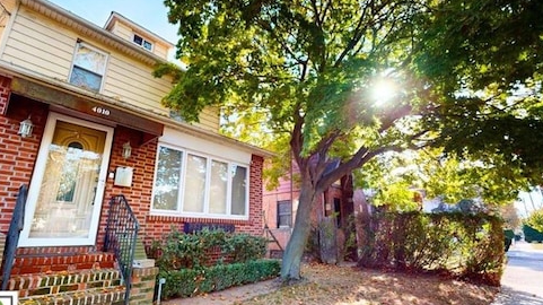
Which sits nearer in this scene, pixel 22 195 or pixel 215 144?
pixel 22 195

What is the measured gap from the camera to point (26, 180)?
180 inches

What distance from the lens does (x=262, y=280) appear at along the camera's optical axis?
7087 mm

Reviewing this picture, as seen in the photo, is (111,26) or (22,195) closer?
(22,195)

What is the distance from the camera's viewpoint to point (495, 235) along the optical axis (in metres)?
7.92

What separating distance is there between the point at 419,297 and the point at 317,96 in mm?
4837

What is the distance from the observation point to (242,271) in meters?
6.57

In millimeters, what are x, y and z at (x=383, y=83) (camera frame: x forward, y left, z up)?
(5309, -2141, 1327)

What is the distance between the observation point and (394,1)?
6598 mm

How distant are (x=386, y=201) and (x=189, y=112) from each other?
29.5ft

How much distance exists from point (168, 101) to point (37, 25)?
322cm

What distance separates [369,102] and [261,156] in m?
4.28

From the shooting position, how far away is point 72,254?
443 cm

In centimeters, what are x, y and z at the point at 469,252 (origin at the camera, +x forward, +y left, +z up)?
(814, -587, -298)

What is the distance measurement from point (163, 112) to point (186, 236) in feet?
12.0

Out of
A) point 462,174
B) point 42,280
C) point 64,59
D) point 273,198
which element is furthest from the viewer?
point 273,198

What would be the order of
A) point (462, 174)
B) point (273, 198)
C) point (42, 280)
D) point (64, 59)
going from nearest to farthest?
point (42, 280) → point (64, 59) → point (462, 174) → point (273, 198)

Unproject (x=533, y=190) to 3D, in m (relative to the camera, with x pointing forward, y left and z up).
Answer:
(7.55, -7.16, -1.04)

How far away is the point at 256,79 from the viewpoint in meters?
6.61

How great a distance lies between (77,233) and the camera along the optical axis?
16.6ft

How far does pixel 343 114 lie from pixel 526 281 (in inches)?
315

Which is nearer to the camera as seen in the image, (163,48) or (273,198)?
(163,48)

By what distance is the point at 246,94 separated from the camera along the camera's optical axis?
6722 millimetres
